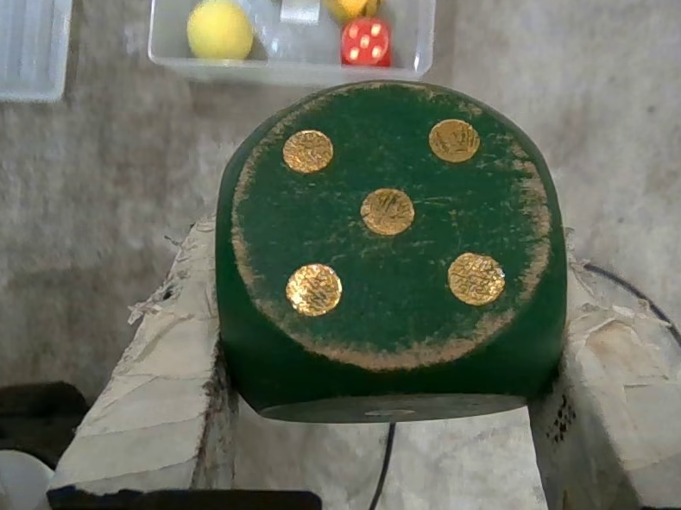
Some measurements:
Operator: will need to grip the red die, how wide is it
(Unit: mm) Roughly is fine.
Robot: Best guess: 47 mm.
